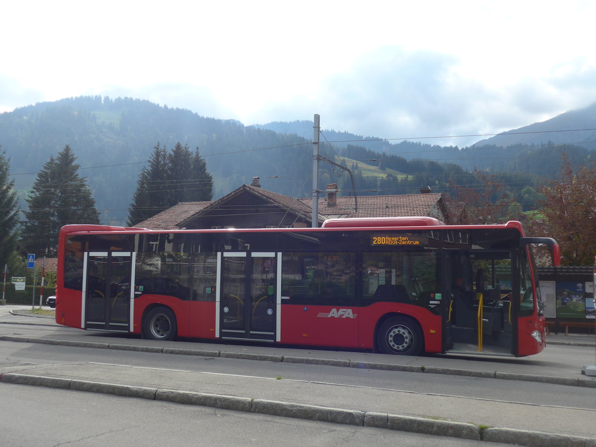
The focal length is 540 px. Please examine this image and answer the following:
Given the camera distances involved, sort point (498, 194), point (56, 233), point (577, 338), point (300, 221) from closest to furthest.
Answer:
point (577, 338) < point (300, 221) < point (498, 194) < point (56, 233)

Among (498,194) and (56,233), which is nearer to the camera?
(498,194)

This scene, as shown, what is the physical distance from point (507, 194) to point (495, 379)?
30003 mm

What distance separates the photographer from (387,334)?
39.9ft

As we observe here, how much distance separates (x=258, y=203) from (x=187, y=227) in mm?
5674

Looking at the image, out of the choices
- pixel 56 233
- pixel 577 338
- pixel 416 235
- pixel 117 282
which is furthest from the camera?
pixel 56 233

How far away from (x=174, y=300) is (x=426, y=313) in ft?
21.7

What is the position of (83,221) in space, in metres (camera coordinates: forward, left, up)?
(69.44, 27.80, 0.23)

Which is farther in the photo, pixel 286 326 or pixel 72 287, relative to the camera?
pixel 72 287

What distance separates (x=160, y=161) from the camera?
245 ft

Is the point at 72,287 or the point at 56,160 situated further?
the point at 56,160

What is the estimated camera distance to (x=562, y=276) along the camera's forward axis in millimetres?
20172

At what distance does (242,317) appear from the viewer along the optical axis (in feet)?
44.3

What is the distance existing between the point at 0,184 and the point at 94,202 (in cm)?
1582

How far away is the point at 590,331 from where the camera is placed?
792 inches

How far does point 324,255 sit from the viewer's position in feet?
42.5

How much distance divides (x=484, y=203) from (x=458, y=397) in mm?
31674

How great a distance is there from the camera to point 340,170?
2731cm

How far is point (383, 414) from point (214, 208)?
107 ft

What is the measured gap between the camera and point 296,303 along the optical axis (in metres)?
13.0

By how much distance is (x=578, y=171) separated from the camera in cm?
2642

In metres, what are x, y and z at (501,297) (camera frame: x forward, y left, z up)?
(11.57, -4.41, -1.60)

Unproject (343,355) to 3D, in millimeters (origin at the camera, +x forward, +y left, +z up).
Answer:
(11672, -991, -2875)
